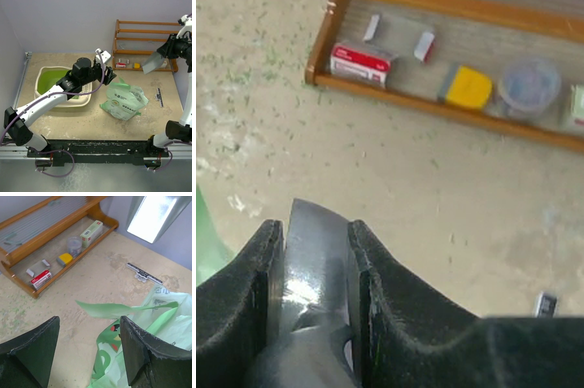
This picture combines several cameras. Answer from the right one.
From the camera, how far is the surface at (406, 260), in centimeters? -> 56.6cm
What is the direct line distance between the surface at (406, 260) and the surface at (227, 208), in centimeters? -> 21.8cm
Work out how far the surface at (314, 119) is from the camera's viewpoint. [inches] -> 24.0in
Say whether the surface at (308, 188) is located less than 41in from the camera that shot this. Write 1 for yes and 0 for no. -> 1
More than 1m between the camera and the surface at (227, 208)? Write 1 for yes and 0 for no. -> 0
